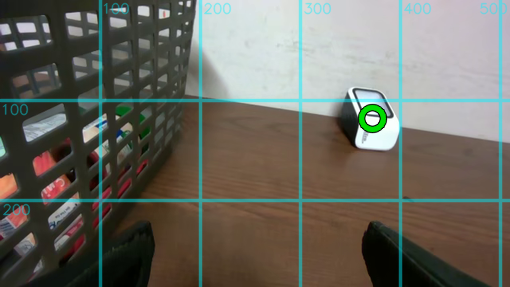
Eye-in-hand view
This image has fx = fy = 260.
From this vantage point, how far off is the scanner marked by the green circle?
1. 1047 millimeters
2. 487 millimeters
2
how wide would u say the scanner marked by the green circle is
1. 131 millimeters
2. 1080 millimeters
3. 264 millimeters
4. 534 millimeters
1
